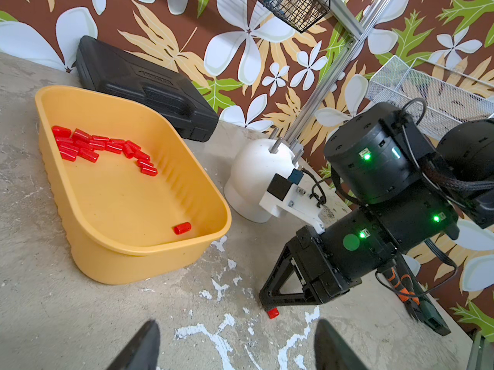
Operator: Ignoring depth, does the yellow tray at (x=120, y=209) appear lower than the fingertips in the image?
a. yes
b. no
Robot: b.
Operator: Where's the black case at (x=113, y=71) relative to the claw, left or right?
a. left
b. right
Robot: a.
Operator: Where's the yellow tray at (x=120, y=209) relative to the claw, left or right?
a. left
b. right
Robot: a.
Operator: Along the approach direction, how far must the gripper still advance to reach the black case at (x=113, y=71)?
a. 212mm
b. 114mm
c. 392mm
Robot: c.
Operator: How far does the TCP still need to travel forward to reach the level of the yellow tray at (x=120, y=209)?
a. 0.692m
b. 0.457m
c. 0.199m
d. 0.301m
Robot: c.
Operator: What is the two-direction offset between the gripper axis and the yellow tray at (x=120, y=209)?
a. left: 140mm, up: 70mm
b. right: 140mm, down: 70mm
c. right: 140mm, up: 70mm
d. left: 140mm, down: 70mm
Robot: d.
